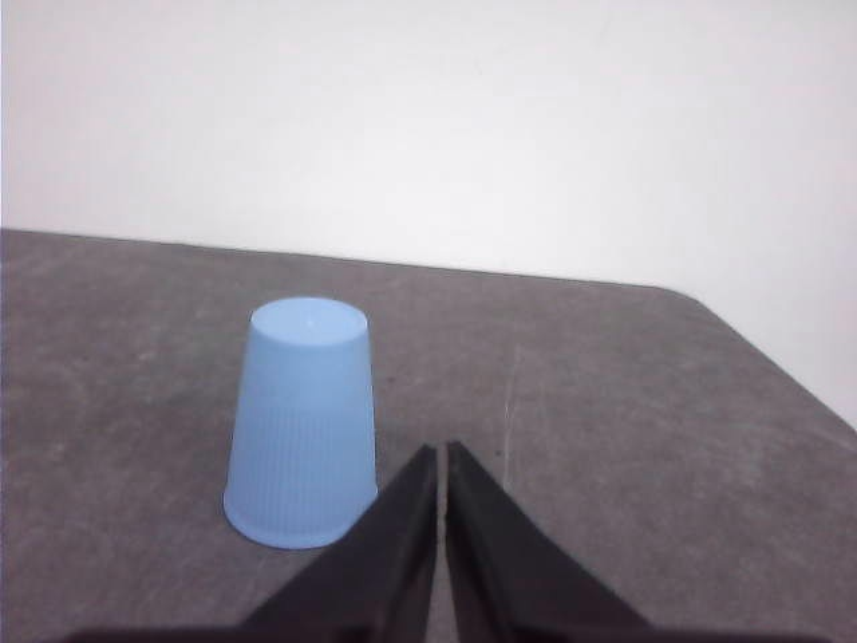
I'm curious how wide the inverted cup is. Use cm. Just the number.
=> 7.0
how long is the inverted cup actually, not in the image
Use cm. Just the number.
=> 12.8
